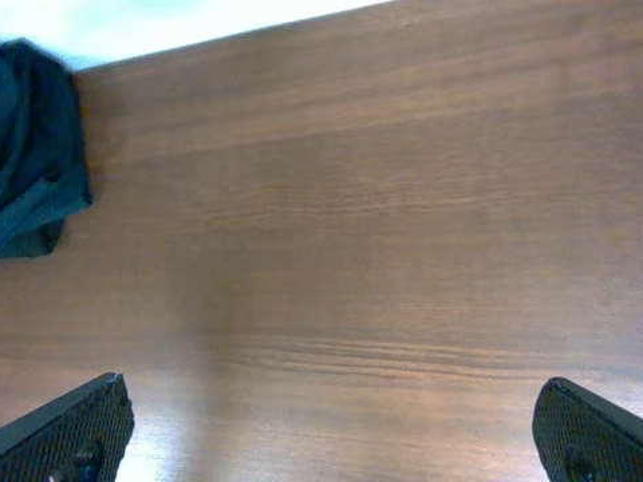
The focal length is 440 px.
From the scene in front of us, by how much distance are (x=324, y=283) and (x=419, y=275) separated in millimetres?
106

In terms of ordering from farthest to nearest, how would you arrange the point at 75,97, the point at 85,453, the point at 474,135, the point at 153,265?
the point at 75,97
the point at 153,265
the point at 474,135
the point at 85,453

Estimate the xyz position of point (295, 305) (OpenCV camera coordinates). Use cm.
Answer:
(-2.9, 7.4, 49.6)

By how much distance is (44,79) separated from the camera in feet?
1.961

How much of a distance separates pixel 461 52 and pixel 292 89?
0.655ft

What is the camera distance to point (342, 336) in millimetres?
474

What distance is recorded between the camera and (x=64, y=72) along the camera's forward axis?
2.030ft

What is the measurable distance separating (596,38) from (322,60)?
29.4 centimetres

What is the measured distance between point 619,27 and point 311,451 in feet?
1.778

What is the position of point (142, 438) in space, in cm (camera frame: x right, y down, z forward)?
(-22.0, 24.4, 53.9)

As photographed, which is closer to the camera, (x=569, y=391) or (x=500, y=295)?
(x=569, y=391)

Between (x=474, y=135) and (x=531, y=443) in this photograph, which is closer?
(x=531, y=443)

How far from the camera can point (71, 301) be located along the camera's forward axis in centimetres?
60.1

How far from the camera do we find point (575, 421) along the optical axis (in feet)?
0.261

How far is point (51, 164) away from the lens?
581mm

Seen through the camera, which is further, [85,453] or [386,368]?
[386,368]

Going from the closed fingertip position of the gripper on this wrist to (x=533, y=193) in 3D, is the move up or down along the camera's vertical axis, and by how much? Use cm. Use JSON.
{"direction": "up", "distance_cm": 8.2}

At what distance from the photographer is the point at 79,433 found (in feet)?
0.255

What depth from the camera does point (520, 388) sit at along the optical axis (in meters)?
0.412

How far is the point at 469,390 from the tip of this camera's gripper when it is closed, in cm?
37.9

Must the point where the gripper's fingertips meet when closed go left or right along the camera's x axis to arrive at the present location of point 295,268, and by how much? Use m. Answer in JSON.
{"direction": "left", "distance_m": 0.032}

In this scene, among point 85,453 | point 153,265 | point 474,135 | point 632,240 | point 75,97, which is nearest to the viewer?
point 85,453

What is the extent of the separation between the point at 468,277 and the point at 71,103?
22.86 inches

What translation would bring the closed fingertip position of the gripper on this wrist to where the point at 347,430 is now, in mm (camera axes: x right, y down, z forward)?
(26, 167, 366)

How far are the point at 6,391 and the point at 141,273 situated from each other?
27.6cm

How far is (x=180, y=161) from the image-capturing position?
0.573 metres

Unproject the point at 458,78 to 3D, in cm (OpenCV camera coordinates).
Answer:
(15.0, -17.8, 46.9)
